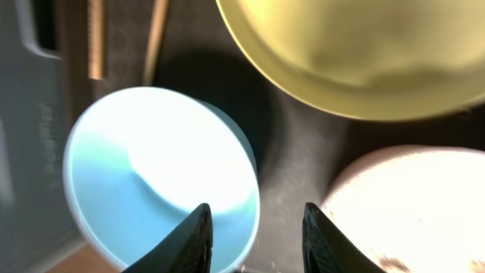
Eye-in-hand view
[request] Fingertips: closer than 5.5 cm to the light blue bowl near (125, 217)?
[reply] No
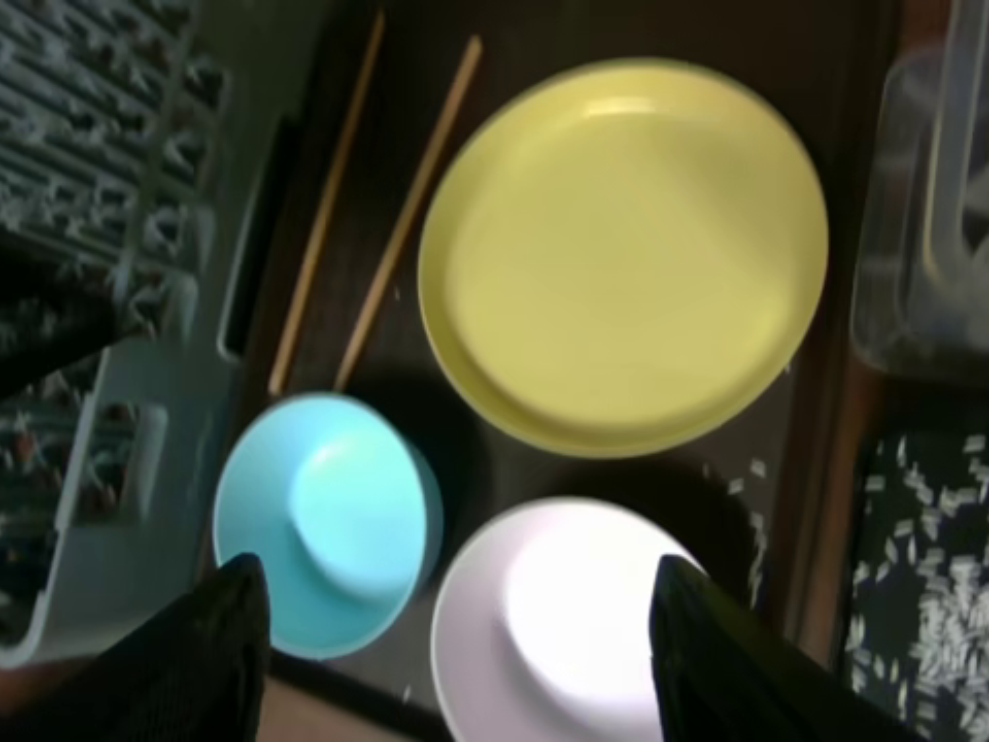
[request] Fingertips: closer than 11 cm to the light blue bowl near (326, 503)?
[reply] No
